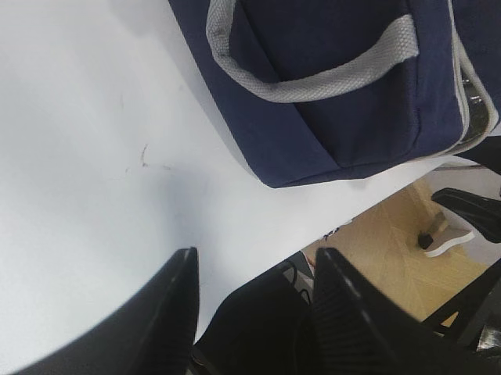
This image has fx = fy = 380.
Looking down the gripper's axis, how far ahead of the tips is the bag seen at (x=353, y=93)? 13.8 cm
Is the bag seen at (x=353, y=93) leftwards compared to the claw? no
